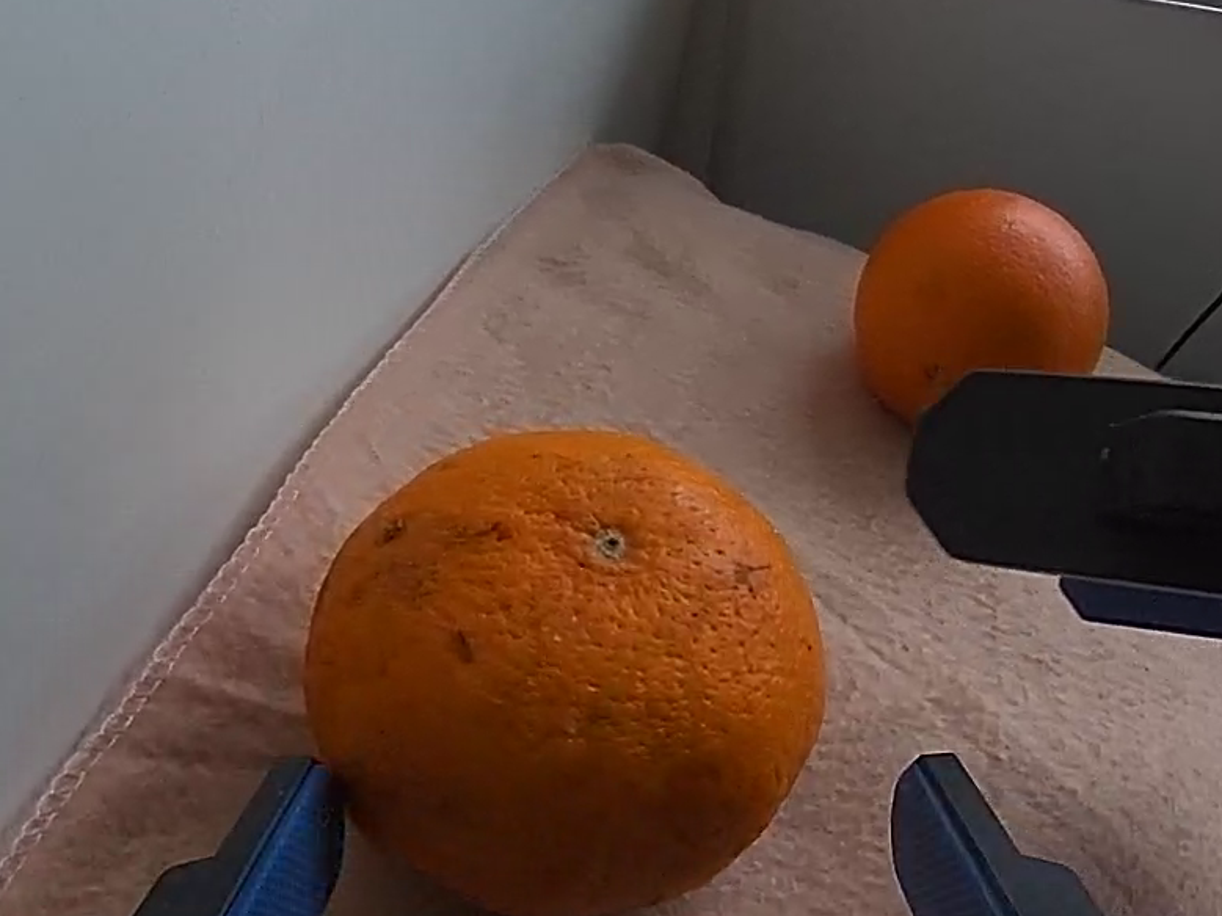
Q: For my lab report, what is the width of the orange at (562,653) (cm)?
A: roughly 6.6 cm
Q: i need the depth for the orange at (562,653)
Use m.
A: roughly 0.109 m
